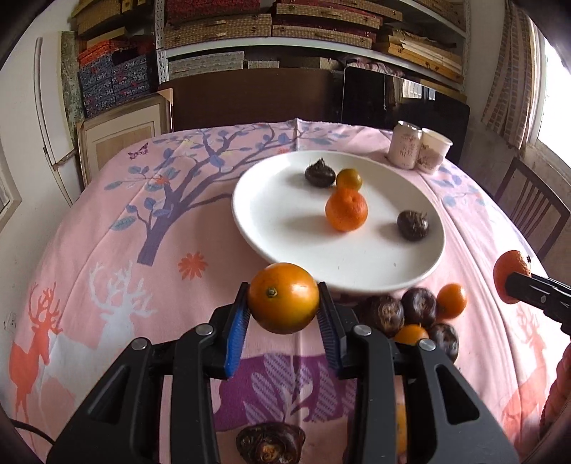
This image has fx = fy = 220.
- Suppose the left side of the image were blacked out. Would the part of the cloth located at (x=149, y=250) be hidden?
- yes
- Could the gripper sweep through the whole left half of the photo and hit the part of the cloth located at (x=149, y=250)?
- yes
